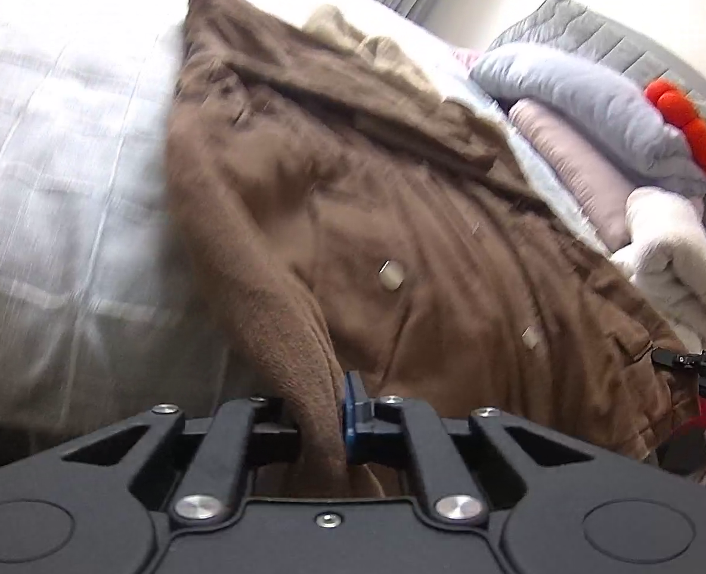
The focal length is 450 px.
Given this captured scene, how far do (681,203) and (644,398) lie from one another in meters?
0.585

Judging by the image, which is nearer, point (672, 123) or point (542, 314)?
point (542, 314)

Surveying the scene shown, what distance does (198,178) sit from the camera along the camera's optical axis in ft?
0.655

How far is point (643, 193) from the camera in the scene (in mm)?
807

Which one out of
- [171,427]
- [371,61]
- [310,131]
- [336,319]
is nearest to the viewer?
[171,427]

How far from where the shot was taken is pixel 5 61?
0.735 feet

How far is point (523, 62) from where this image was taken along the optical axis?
1.169 meters

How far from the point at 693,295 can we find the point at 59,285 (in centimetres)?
84.9

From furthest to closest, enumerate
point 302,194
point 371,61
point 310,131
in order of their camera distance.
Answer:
point 371,61
point 310,131
point 302,194

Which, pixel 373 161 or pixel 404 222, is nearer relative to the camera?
pixel 404 222

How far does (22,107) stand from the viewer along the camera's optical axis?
21.3 centimetres

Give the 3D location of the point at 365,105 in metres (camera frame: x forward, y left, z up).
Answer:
(0.424, -0.015, 0.184)

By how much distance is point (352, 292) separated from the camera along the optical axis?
0.827 ft

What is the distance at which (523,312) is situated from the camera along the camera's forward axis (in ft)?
1.174

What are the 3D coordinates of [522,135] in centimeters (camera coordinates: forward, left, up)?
(115.5, -48.9, 42.8)

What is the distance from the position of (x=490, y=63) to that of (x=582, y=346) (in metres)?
1.231

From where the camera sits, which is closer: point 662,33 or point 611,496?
point 611,496

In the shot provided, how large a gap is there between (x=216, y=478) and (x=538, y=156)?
1.199 m

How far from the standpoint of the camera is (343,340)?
0.232m

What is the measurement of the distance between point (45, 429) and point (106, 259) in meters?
0.088

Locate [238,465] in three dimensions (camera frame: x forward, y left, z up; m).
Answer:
(0.074, 0.020, -0.032)

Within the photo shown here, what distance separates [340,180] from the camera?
329 millimetres

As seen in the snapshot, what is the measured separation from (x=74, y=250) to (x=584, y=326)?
1.410 ft
